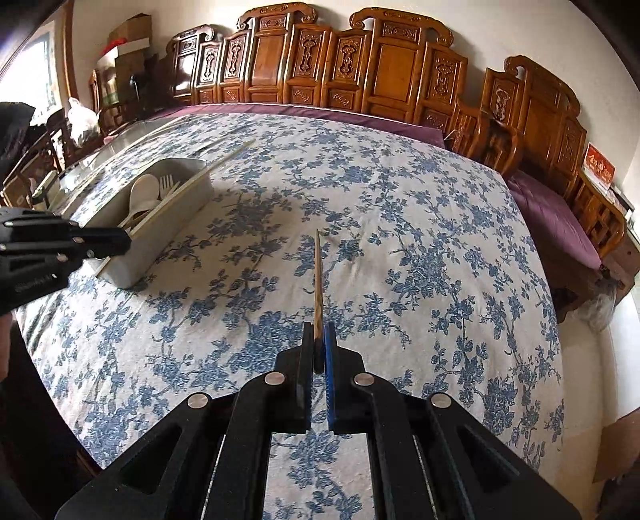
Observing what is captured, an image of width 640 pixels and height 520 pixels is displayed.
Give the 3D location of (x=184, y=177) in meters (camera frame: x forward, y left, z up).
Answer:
(0.334, 0.215, 0.150)

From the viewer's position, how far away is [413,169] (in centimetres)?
42.9

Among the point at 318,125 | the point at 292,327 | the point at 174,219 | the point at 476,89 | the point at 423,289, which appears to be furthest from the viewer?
the point at 476,89

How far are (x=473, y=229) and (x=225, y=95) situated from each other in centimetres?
159.1

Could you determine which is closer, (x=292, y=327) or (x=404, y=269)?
(x=292, y=327)

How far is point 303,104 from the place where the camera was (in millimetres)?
1125

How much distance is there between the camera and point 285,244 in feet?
0.921

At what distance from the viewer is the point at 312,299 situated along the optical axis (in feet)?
0.775

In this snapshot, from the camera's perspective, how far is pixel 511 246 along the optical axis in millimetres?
309

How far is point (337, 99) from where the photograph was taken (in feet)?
3.460

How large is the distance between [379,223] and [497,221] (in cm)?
24.2

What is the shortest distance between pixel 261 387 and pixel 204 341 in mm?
156

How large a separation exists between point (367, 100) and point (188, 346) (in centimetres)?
128.1

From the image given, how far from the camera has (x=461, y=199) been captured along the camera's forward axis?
37.7 cm

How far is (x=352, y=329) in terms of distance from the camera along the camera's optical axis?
0.715ft

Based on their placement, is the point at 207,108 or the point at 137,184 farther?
the point at 207,108

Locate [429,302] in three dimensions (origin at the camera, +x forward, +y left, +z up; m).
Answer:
(0.239, -0.116, -0.034)

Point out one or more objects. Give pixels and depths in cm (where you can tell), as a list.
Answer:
- brown chopstick [318,280]
- tray [172,232]: 27.4 cm
- pale chopstick [224,160]
